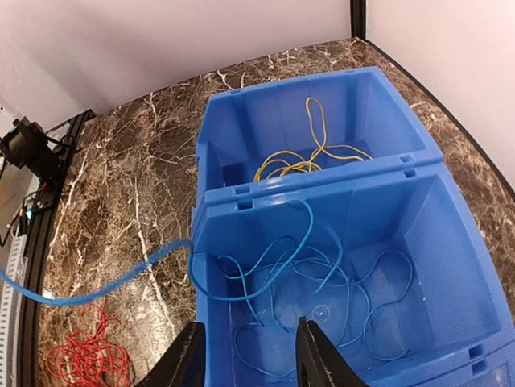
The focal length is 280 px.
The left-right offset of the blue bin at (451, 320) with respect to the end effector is 17.1 cm to the right.
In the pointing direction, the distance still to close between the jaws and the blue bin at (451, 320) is 5.0 cm.
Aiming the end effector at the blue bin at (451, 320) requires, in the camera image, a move down.
